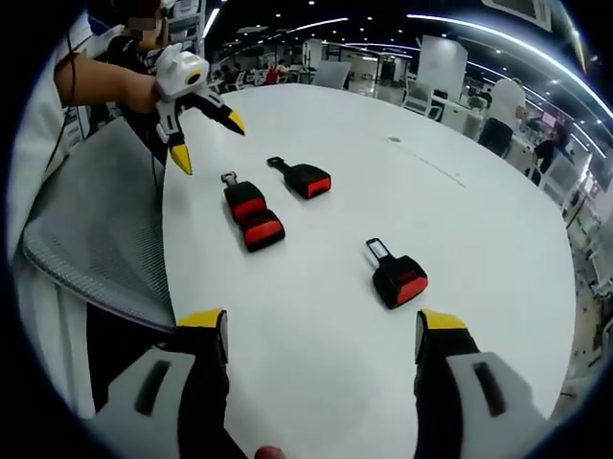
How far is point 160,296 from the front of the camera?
0.190 metres

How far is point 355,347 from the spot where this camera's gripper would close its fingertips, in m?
0.078

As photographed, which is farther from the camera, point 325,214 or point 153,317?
point 325,214

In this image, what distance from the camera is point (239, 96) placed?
3.746 feet

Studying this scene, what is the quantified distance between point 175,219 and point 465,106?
4.899 m

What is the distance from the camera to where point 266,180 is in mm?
361

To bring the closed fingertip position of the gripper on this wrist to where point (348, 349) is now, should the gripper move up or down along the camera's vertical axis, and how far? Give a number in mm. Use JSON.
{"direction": "down", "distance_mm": 53}

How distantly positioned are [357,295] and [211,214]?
24.4cm

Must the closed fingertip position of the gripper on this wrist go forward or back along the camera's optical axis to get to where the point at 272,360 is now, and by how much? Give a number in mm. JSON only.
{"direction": "forward", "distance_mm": 31}

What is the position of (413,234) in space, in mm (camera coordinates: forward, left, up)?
(276, -151, -8)

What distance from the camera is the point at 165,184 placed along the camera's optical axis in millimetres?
351

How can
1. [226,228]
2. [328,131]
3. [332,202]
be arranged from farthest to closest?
[328,131], [332,202], [226,228]

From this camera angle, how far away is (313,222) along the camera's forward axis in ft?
0.940

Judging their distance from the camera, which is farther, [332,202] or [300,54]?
[300,54]

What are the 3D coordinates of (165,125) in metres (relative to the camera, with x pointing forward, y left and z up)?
(0.224, 0.228, 0.161)

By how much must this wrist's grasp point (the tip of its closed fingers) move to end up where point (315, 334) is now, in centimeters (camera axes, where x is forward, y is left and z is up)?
(5.2, 0.0, -4.0)

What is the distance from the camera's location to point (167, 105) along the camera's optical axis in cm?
21.3

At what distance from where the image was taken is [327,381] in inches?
5.68

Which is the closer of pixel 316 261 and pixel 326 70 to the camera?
pixel 316 261

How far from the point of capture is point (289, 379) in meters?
0.145

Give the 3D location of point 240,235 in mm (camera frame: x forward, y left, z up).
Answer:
(264, 96, -9)

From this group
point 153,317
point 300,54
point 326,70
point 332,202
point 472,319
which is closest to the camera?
point 153,317

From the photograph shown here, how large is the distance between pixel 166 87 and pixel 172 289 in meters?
0.281

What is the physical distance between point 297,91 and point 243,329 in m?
1.447

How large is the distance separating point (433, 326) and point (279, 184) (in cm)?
33.1

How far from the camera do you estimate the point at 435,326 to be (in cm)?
6.4

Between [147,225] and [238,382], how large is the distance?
0.289m
